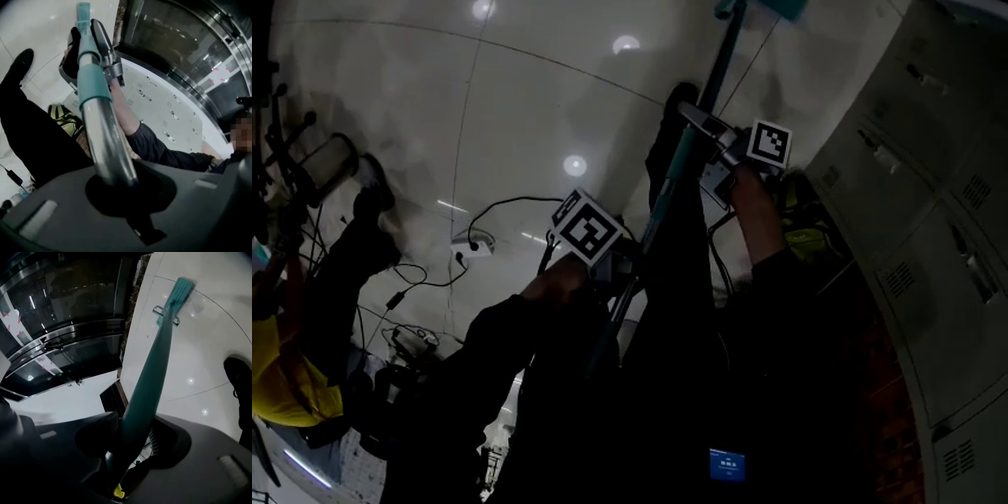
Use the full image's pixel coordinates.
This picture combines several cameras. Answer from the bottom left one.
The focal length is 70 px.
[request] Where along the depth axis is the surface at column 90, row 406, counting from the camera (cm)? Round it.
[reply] Maybe 267 cm.
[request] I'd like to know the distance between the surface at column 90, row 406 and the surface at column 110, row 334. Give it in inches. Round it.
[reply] That's roughly 106 in.
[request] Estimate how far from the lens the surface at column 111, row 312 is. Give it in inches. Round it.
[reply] Close to 27 in.
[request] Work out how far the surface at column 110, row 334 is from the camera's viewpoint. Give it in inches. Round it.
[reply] About 36 in from the camera.
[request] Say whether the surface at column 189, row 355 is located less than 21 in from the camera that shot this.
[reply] yes
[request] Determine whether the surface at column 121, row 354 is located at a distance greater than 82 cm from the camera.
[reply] yes
